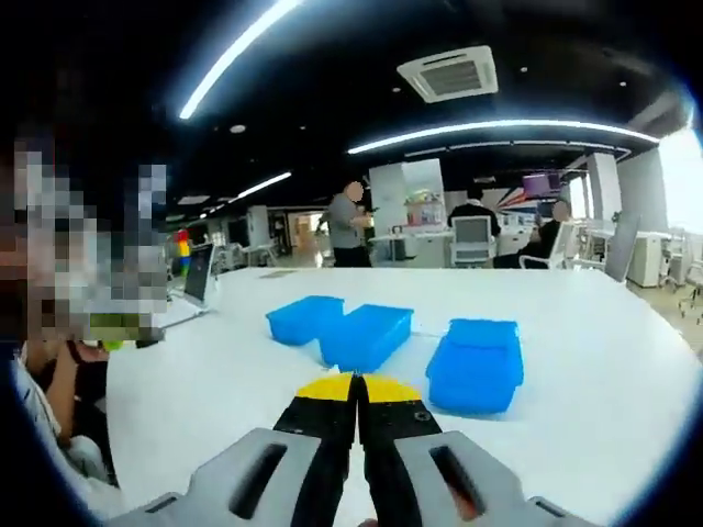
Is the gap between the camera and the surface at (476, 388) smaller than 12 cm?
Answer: No.
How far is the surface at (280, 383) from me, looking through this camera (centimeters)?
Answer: It's about 33.3 cm away.
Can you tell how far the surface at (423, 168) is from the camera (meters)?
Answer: Its depth is about 3.790 m.
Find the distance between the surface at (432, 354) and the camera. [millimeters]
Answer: The camera is 379 mm from the surface at (432, 354).
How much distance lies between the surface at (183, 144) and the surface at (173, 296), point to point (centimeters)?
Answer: It's about 293.6 cm.
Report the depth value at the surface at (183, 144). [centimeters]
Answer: About 240.1 cm from the camera.
